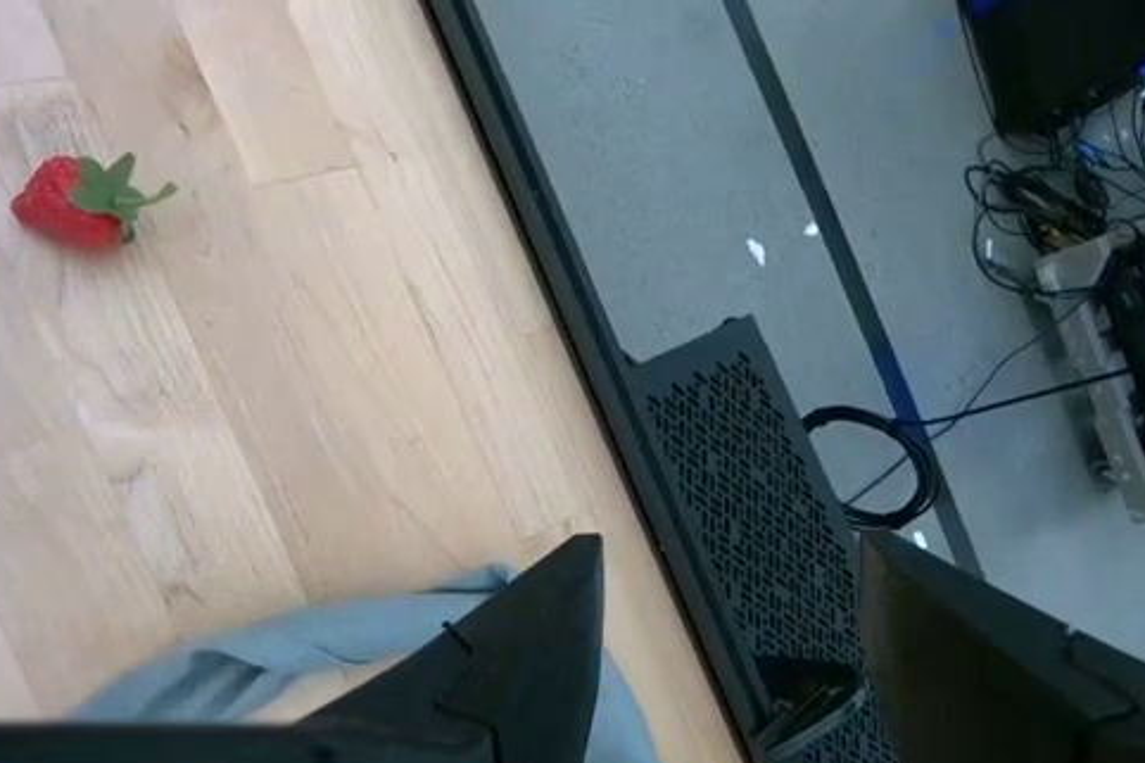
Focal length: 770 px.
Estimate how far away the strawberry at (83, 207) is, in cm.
29.5
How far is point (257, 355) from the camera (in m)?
0.331
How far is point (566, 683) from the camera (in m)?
0.080
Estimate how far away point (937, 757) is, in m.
0.082
